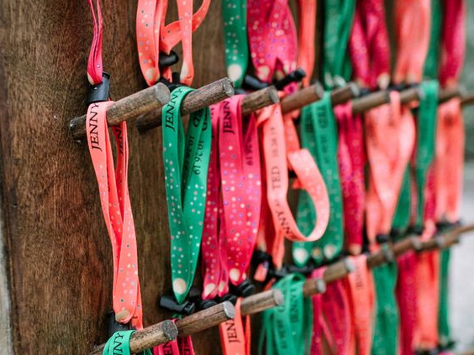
How far apart, point to point, are the neon pink lanyard @ x=115, y=211 and the wooden peg @ x=127, y=109? About 7.7 cm.
Measure how far the point at x=378, y=185 and the point at x=43, y=26 are from each other. About 39.3 cm.
How far back from the lens is the point at x=43, y=26? About 90.5 cm.
If you stretched a string from the point at x=289, y=98 straight to the point at x=100, y=153, how long would it be? About 20.9 cm.
I'm checking: the neon pink lanyard @ x=115, y=211 further than 41 cm from the camera? Return a boolean. True
